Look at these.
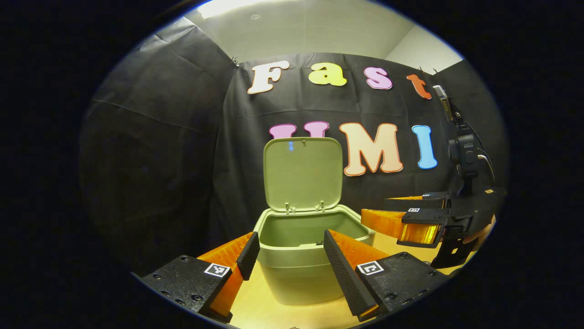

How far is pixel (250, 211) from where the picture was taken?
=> 32.8 inches.
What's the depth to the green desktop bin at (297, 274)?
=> 7.7 inches.
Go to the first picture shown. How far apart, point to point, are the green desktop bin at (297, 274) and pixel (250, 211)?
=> 27.5 inches.
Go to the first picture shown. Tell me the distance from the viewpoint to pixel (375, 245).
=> 17.8 inches.
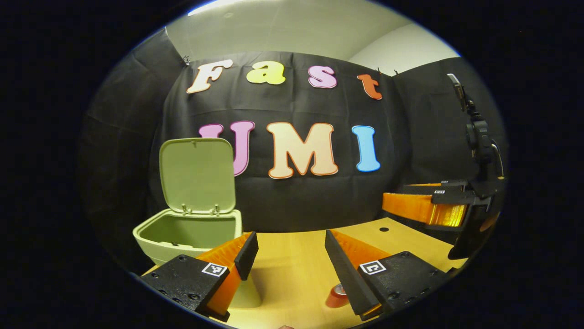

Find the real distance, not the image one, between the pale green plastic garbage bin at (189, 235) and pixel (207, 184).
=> 6.8 inches.
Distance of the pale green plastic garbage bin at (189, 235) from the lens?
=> 10.6 inches.
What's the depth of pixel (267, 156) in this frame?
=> 26.6 inches.
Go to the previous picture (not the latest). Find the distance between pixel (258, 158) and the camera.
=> 31.1 inches.
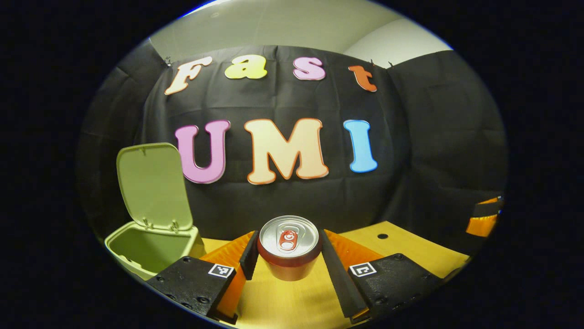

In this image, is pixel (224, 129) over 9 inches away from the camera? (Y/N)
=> Y.
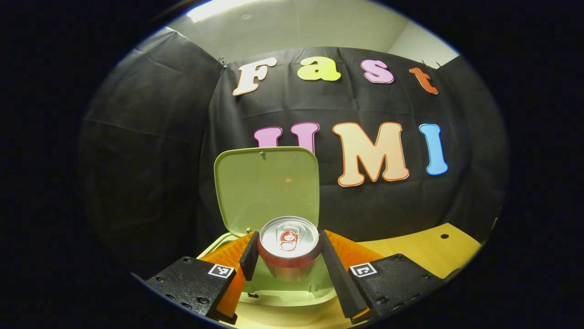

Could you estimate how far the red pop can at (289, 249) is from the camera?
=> 4.2 inches.
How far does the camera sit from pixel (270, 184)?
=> 10.1 inches.
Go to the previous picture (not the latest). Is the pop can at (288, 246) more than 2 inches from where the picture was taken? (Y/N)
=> Y.
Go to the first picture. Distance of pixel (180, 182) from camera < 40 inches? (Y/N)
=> Y.
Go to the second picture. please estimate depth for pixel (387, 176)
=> 28.5 inches.
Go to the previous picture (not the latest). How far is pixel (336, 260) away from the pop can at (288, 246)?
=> 1.8 inches.
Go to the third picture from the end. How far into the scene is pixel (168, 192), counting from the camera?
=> 10.2 inches.
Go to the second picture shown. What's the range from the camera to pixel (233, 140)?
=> 25.9 inches.
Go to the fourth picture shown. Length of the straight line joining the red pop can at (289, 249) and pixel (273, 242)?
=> 0.6 inches.
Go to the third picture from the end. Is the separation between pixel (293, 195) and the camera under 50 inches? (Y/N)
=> Y.
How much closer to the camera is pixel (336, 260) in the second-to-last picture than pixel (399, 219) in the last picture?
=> 17.5 inches.
